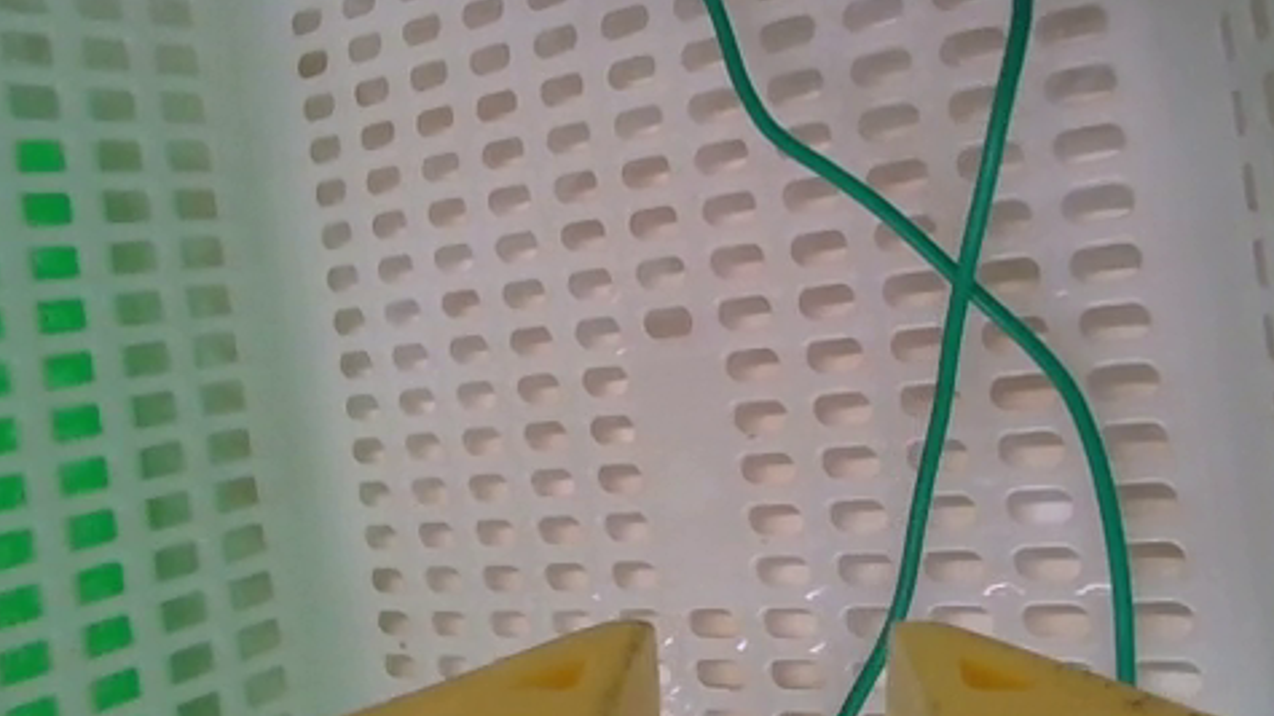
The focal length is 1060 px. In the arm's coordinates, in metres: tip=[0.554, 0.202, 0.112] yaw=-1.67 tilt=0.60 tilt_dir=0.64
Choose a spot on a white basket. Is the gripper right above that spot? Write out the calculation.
White basket: pixel (387, 328)
Spot straight below the gripper: (998, 476)
Offset right in the picture ≈ -0.129 m
Offset up in the picture ≈ 0.022 m
Picture right, in the arm's axes = (cos(yaw), sin(yaw)) = (cos(-1.67), sin(-1.67)) = (-0.099, -0.995)
Picture up, in the arm's axes = (-sin(yaw), cos(yaw)) = (0.995, -0.099)
Move = offset right × picture right + offset up × picture up = -0.129 × (-0.099, -0.995) + 0.022 × (0.995, -0.099) = (0.035, 0.126) m
New position = tip + move = (0.554, 0.202) + (0.035, 0.126) = (0.589, 0.328) m
Length of the move = √(0.035² + 0.126²) = 0.131 m
Lined up (within 0.02 m)? 0.131 ≥ 0.02, so no
